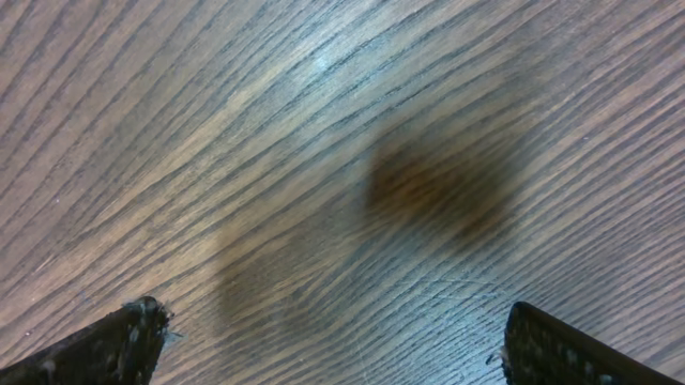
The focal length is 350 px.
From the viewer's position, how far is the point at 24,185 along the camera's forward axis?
0.15 m

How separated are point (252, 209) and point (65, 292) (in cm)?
9.8

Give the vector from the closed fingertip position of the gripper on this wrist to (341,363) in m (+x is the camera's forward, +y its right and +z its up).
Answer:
(0.047, 0.001, -0.036)

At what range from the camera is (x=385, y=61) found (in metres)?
0.12

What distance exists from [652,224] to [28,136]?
0.24 meters

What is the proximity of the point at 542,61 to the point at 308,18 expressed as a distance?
3.16 inches

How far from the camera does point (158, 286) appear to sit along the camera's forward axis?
0.15 meters

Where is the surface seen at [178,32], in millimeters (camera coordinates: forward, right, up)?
(128, -60, 59)

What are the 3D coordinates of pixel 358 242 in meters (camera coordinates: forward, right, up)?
(0.133, 0.007, -0.020)

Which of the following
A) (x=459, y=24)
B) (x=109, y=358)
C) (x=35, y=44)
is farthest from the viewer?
(x=35, y=44)

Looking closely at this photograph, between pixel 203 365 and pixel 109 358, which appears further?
pixel 203 365

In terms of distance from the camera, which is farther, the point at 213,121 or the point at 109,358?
the point at 213,121

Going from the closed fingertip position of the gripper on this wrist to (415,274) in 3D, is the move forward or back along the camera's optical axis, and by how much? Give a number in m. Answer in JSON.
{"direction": "forward", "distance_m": 0.037}

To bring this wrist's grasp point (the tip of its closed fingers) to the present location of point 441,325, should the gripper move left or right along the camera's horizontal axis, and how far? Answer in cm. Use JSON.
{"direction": "right", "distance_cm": 4.0}

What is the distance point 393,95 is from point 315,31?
1.40 inches

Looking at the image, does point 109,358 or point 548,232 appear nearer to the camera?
point 109,358

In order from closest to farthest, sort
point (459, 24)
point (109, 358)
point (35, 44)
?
1. point (109, 358)
2. point (459, 24)
3. point (35, 44)

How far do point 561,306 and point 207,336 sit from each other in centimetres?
14.2

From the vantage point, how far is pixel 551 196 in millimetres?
121

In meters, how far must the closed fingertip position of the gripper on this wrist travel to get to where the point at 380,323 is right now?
0.05

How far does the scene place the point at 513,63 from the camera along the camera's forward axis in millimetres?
115

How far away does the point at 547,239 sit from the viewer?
0.406 feet

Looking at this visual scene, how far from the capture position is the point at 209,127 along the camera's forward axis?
13.3 cm

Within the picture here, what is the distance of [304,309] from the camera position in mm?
140

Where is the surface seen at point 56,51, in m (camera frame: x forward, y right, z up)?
(0.135, -0.112, 0.055)

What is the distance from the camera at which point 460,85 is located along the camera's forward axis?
0.12m

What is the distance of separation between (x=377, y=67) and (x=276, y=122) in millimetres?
41
